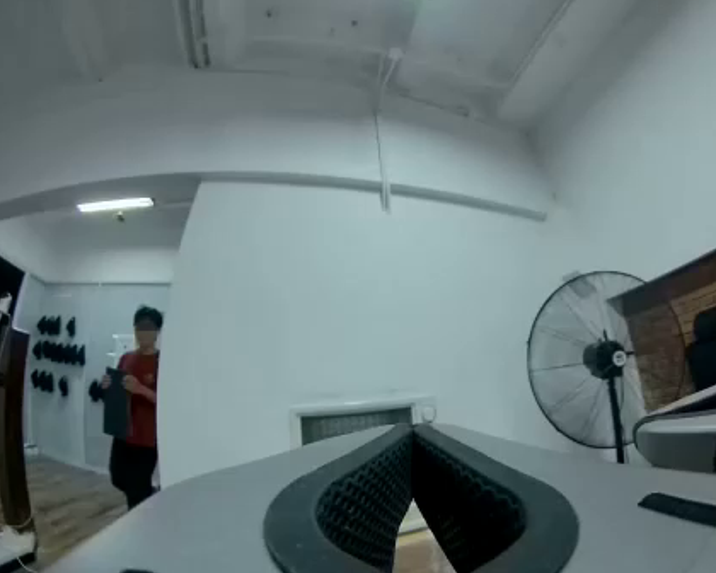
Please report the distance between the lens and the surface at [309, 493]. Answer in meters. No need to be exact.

~0.06 m

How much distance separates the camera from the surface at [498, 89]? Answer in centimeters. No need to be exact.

~157 cm

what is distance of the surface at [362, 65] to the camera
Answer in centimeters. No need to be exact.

~160 cm

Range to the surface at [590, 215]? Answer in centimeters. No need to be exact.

~126 cm

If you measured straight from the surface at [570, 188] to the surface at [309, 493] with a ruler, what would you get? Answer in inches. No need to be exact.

~86 in

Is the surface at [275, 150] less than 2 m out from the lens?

Yes

